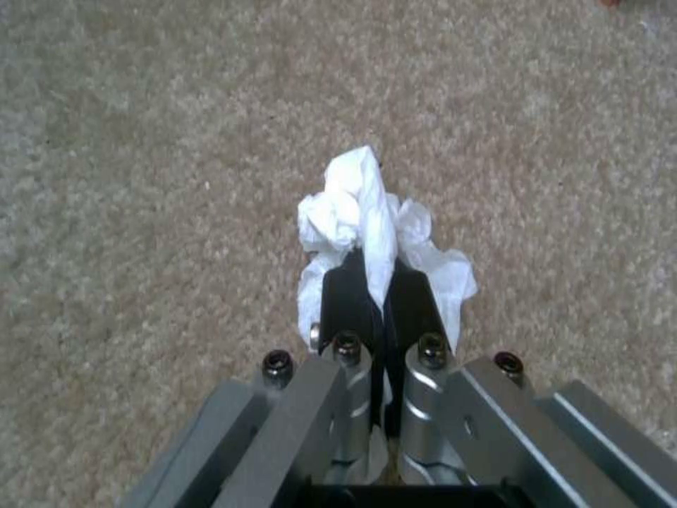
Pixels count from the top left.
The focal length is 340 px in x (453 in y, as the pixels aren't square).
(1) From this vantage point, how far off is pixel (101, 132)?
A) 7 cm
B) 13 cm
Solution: B
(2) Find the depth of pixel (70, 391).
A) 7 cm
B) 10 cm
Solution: B
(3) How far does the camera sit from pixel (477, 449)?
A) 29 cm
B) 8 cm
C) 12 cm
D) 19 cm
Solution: B
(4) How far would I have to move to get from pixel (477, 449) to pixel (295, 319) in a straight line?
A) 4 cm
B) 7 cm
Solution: B
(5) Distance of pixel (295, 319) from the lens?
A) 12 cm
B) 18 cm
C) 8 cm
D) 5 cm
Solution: A
